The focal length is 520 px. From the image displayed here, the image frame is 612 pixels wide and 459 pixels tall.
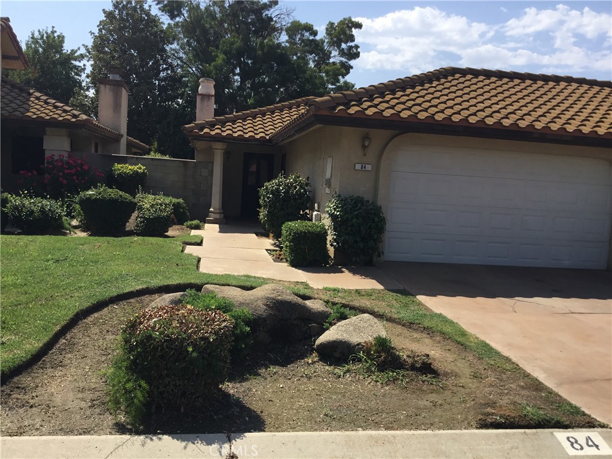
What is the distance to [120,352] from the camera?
423cm

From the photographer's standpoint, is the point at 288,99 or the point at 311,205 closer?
the point at 311,205

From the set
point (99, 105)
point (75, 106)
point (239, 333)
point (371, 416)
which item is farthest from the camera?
point (75, 106)

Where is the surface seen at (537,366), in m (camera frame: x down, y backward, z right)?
(1.42, -5.36, 2.40)

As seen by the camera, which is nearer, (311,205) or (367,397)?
(367,397)

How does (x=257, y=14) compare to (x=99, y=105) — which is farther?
(x=257, y=14)

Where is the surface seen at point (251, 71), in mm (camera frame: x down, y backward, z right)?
(-9983, -32625, -3416)

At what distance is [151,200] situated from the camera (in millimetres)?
13141

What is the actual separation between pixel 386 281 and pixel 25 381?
5.73 metres

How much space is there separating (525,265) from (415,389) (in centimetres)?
732

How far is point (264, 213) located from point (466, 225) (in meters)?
4.88

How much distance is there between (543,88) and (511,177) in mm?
3606

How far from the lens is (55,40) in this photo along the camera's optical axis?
147 feet

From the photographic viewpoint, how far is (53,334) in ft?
17.0

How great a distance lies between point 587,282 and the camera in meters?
9.80

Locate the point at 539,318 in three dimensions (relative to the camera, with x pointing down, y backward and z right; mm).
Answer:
(1228, -7148, 3238)

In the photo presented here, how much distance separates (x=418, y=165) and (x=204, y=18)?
2970cm

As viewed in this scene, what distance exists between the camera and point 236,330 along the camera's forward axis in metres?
5.07

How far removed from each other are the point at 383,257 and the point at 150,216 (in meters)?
5.46

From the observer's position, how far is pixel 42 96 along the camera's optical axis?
16.5 m

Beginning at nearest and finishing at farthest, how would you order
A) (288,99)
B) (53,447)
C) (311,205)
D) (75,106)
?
(53,447) → (311,205) → (288,99) → (75,106)

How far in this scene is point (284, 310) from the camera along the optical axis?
5.87 metres

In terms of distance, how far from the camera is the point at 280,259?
34.4 ft
